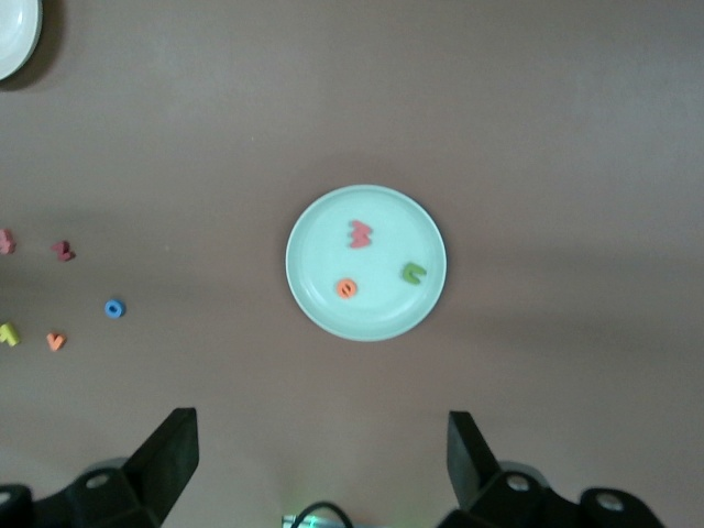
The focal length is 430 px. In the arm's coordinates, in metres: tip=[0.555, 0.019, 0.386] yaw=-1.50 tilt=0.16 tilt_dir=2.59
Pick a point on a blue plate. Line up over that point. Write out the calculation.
Blue plate: at (365, 252)
Where the gripper would land: (371, 237)
Offset right in the picture ≈ -0.007 m
Offset up in the picture ≈ -0.019 m
Picture right, in the arm's axes = (cos(yaw), sin(yaw)) = (cos(-1.50), sin(-1.50)) = (0.071, -0.997)
Picture up, in the arm's axes = (-sin(yaw), cos(yaw)) = (0.997, 0.071)
Move = offset right × picture right + offset up × picture up = -0.007 × (0.071, -0.997) + (-0.019) × (0.997, 0.071) = (-0.019, 0.006) m
Target = tip + move = (0.555, 0.019) + (-0.019, 0.006) = (0.536, 0.025) m
Length of the move = √((-0.019)² + 0.006²) = 0.01992 m
Lined up to begin with (within 0.02 m)? 0.01992 < 0.02, so yes
